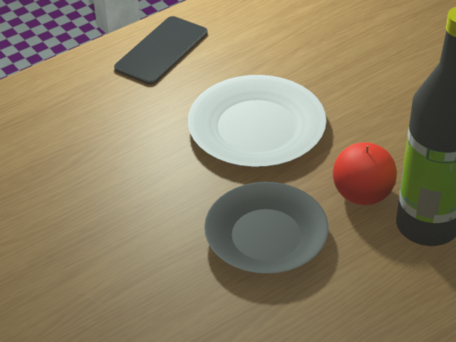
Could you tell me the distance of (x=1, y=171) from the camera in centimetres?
127.7

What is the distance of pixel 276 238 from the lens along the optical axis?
1.179 m

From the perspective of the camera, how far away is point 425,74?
1.398 metres

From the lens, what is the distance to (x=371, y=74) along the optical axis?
4.594ft

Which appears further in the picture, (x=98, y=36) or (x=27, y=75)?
(x=98, y=36)

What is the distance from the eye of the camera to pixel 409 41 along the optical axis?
1452 mm

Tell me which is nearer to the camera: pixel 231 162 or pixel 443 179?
pixel 443 179

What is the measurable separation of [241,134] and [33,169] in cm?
27.3

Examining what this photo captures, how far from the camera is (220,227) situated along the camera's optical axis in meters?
1.183

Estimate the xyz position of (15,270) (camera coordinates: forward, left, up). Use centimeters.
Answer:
(115.8, 24.7, -11.5)

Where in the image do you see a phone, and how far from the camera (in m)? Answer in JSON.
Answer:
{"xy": [160, 50], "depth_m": 1.438}

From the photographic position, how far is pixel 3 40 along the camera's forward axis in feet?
9.236

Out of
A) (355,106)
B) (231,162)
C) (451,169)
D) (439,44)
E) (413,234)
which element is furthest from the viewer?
(439,44)

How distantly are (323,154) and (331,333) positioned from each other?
28.3 centimetres

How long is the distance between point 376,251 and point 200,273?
0.679ft

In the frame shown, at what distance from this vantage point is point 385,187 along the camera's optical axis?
118.1 cm

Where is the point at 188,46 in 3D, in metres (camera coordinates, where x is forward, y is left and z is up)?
(1.442, 0.057, 0.180)

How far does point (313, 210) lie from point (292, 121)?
176 millimetres
